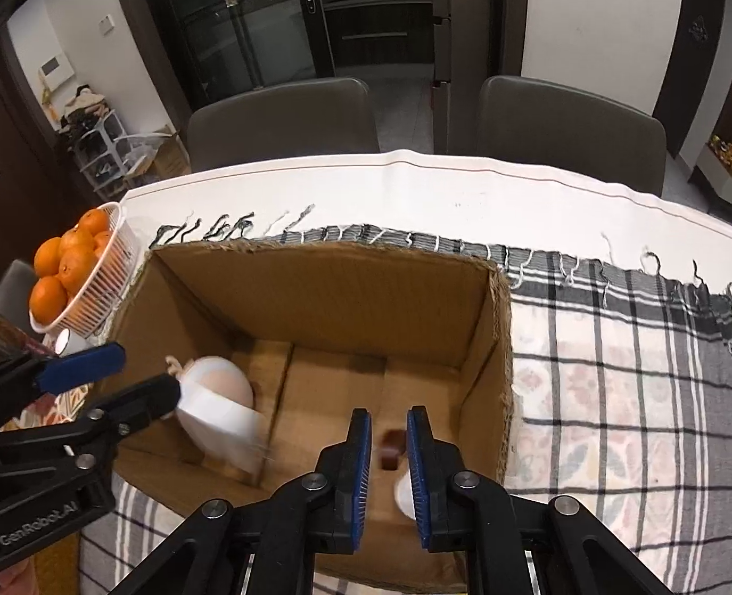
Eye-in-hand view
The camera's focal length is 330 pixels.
Q: Would you say point (x=553, y=93) is behind point (x=569, y=297), depth-wise, from the camera's view?
A: yes
Q: From this vantage point, how far off is point (x=661, y=358)?
A: 243 millimetres
Q: Figure out whether point (x=297, y=244) or point (x=504, y=173) is nearer the camera.
A: point (x=297, y=244)
Q: how far apart point (x=515, y=317) and point (x=504, y=173)
A: 242 millimetres
Q: how far away is point (x=515, y=317) from the camera in this shot
A: 297 millimetres
Q: Roughly how far is point (x=661, y=358) from point (x=569, y=297) in the actual scene?
A: 133 millimetres
Q: What's the range from the camera to point (x=162, y=177)?
A: 1370 millimetres
Q: Q: distance between point (x=553, y=93) and point (x=297, y=244)?
A: 504 millimetres
